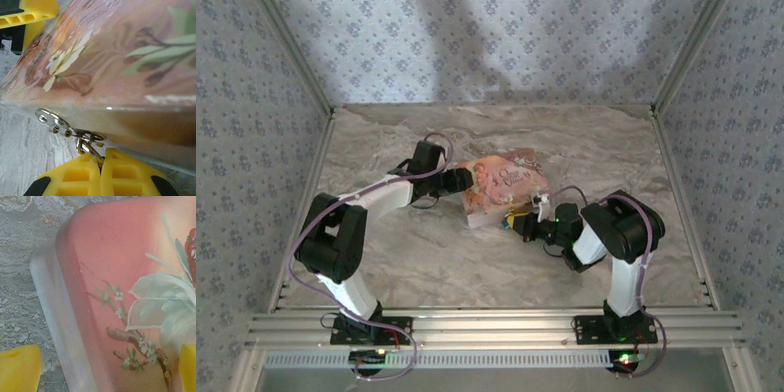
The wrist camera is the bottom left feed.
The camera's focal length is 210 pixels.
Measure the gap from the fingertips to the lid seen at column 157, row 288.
The lid seen at column 157, row 288 is located 3.7 cm from the end effector's fingertips.

